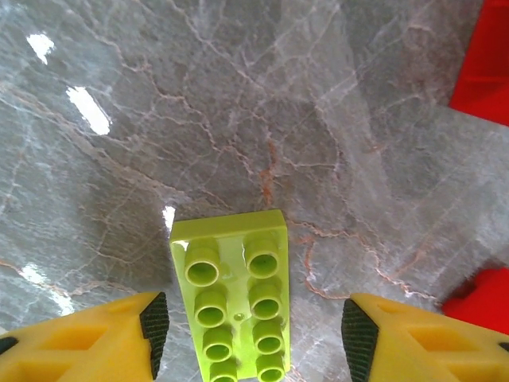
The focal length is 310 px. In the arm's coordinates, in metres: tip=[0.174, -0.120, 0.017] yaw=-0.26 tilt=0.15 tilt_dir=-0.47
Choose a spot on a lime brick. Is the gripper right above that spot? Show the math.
Lime brick: at (235, 294)
Spot straight below the gripper: (254, 307)
Offset right in the picture ≈ -0.006 m
Offset up in the picture ≈ 0.006 m
Picture right, in the arm's axes = (cos(yaw), sin(yaw)) = (cos(-0.26), sin(-0.26)) = (0.966, -0.257)
Picture up, in the arm's axes = (-sin(yaw), cos(yaw)) = (0.257, 0.966)
Move = offset right * picture right + offset up * picture up = -0.006 * (0.966, -0.257) + 0.006 * (0.257, 0.966) = (-0.004, 0.007) m
Goal = tip + move = (0.174, -0.120) + (-0.004, 0.007) = (0.170, -0.113) m
Distance to move = sqrt((-0.004)^2 + 0.007^2) = 0.008 m
Lined up (within 0.02 m)? 0.008 < 0.02, so yes
